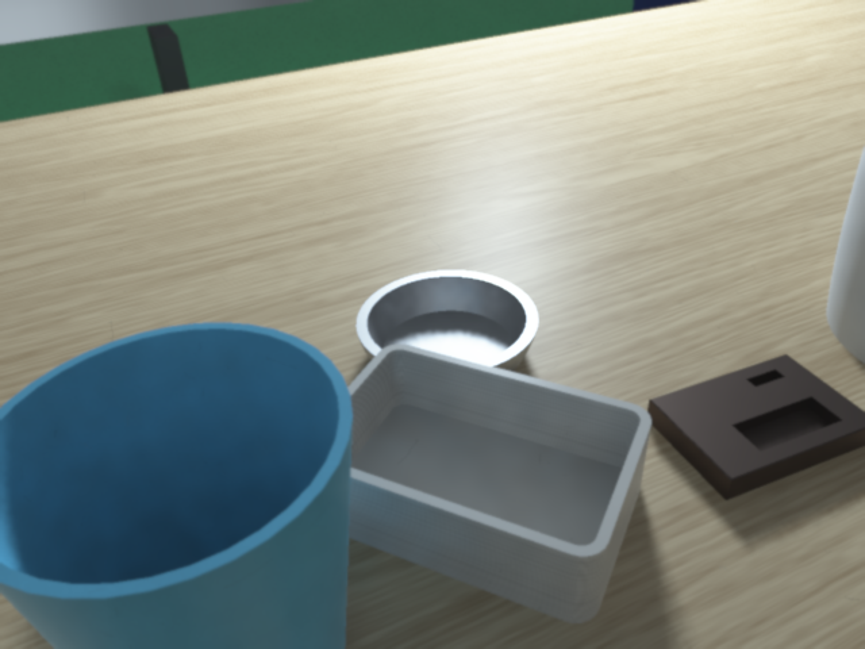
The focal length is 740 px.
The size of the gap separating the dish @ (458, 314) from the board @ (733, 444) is 0.056 m.
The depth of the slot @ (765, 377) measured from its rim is 0.006 m.
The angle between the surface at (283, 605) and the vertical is 8 degrees.
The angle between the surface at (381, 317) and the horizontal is 70 degrees.
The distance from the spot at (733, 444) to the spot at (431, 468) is 0.114 m.
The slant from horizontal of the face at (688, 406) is 0 degrees.
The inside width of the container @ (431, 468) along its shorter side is 0.065 m.
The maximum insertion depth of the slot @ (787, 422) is 0.006 m.
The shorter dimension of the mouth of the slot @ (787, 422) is 0.016 m.
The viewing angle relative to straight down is 55 degrees.
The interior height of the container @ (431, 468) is 0.029 m.
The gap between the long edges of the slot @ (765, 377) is 0.006 m.
